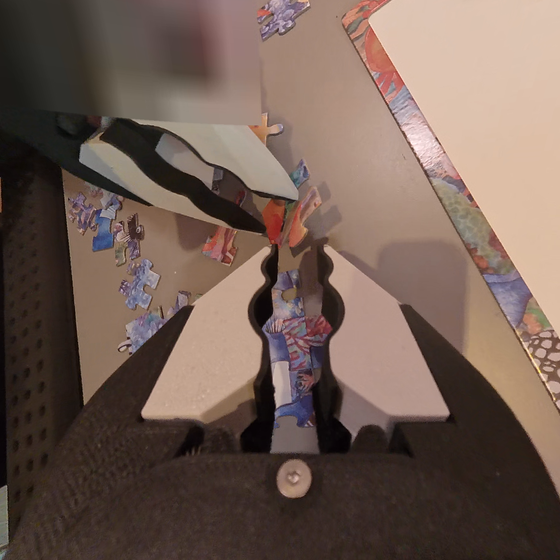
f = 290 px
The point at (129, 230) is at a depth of 11.9 inches.
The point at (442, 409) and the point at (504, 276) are 4.7 inches apart.
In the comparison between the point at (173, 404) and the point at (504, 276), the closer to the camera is the point at (173, 404).
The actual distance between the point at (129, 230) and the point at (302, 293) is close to 7.9 inches.
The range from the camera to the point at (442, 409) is 2.5 inches.
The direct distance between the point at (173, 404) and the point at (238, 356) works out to 0.7 inches.
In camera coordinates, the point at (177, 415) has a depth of 2.6 inches.
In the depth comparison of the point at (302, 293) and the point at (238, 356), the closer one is the point at (238, 356).
